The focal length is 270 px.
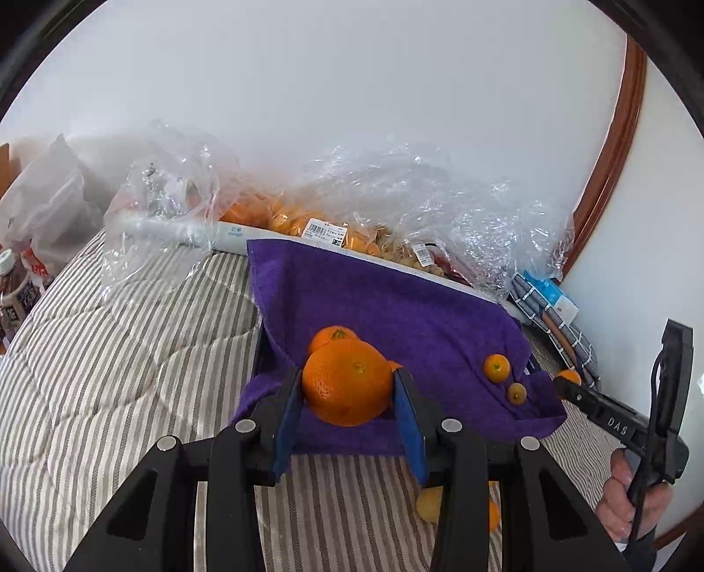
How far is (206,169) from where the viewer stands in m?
0.202

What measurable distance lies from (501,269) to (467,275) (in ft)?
0.219

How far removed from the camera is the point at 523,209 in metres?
0.352

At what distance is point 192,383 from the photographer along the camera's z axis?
166mm

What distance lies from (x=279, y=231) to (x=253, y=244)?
0.357 feet

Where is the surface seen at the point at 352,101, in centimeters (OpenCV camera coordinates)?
(0.6, -31.5, 33.2)

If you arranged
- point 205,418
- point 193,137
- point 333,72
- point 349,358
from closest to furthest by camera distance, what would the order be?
point 349,358 → point 205,418 → point 193,137 → point 333,72

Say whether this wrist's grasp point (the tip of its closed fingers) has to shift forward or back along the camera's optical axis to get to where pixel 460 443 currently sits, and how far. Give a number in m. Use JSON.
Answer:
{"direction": "back", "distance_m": 0.064}

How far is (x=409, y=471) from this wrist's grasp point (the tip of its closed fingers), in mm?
105

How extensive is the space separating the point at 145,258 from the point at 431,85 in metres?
0.482

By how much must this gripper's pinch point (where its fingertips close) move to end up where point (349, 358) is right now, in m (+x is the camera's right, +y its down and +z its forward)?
(0.001, -0.013, -0.020)

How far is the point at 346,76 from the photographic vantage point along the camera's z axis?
305 mm

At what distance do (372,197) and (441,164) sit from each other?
0.145 metres

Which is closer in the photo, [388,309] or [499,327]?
[388,309]

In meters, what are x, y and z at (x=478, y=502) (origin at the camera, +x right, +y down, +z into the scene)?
(0.030, 0.045, 0.045)

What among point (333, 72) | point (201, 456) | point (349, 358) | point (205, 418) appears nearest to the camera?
point (201, 456)

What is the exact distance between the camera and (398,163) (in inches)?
15.45

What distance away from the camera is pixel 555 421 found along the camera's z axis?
0.208 m

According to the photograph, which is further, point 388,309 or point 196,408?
point 388,309

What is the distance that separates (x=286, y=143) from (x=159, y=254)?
24.7cm

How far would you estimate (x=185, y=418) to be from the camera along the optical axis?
14.4cm

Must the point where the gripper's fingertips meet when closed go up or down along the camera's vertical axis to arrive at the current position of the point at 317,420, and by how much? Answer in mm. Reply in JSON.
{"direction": "down", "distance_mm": 31}

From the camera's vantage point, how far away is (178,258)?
0.848 feet

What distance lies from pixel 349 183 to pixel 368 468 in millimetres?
379

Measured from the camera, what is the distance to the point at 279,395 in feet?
0.306

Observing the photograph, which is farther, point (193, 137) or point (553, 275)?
point (553, 275)

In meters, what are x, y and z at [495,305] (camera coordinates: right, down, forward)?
(0.220, 0.000, 0.364)
